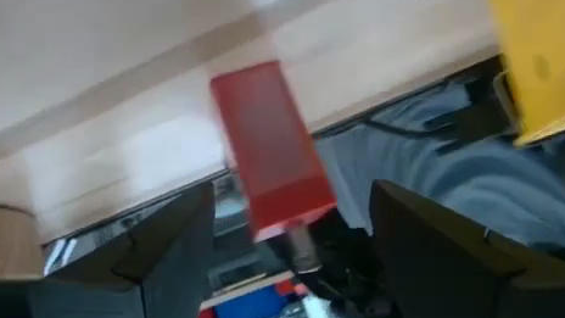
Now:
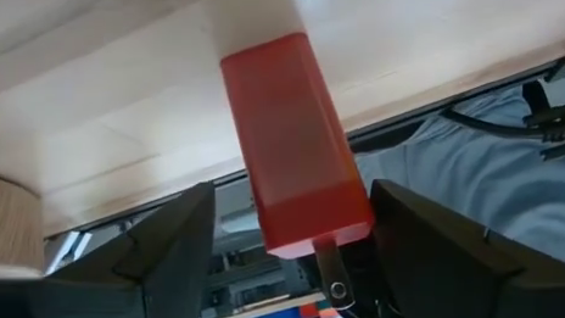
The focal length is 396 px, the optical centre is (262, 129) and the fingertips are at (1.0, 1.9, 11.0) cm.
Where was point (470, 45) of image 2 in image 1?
[382, 69]
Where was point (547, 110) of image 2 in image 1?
[440, 116]
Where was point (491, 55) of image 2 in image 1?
[396, 76]
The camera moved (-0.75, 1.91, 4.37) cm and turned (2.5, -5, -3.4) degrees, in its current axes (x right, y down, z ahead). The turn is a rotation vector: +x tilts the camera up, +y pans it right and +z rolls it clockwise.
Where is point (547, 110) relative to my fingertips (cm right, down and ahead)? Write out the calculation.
In image 1: (440, 116)
Lens distortion: small
With the camera's turn undone = (440, 116) rotated by (-2.5, 5, 3.4) degrees = (483, 145)
Shift in x = 483 − 547 = -64 px
Pixels from centre = 483 − 262 = 221 px
Depth = (focal length × move right − pixels from centre × move ahead) / shift = (396 × (-0.75) − 221 × 4.37) / (-64) = (-297 − 965.77) / (-64) = -1262.77 / (-64) = 19.7 cm
Right of the camera ≈ 14.4 cm
Down from the camera ≈ -1.0 cm
Offset = (right, down, depth) − fingertips = (14.4, -1.0, 19.7) − (1.0, 1.9, 11.0) = (13.4, -2.9, 8.7) cm
Would closing now pinch that exact spot? no
